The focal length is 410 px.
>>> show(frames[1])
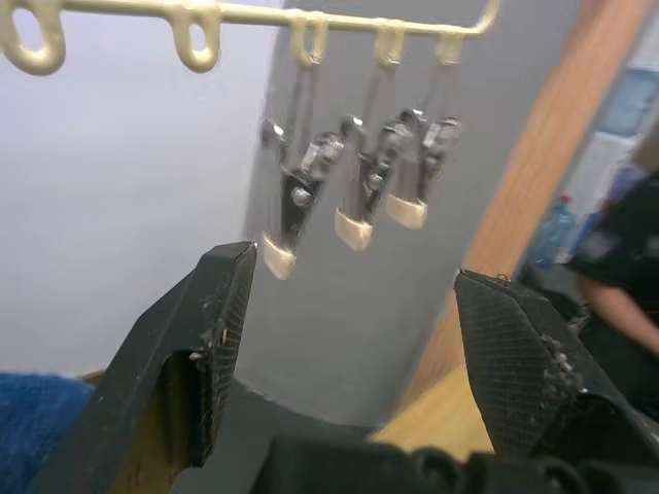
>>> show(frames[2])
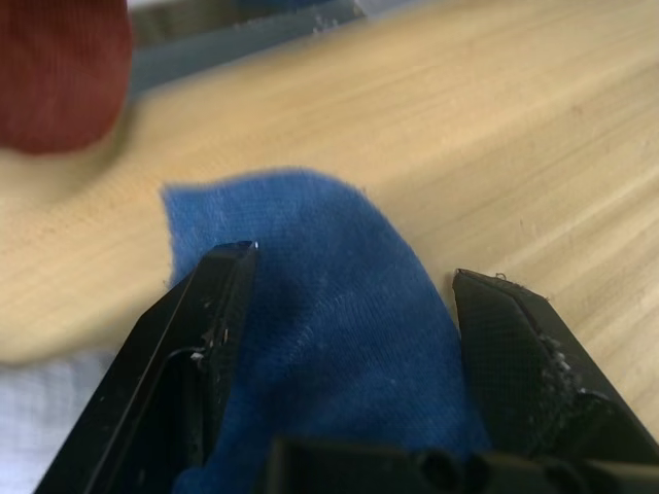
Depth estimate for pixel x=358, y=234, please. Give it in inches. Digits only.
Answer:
4.7
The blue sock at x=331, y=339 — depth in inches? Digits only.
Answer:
3.8
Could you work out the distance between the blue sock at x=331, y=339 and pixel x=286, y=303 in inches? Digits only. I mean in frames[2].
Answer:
0.5
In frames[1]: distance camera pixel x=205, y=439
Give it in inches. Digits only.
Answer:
2.8
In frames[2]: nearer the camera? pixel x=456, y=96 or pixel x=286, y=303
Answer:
pixel x=286, y=303
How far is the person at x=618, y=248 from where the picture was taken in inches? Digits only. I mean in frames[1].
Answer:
32.2
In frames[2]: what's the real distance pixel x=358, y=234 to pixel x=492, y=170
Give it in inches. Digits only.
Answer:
2.5
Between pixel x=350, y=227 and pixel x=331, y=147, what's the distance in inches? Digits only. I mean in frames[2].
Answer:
1.5
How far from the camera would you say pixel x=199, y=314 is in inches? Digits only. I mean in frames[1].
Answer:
2.7
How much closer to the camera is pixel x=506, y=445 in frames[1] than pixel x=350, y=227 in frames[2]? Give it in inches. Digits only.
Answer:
1.8
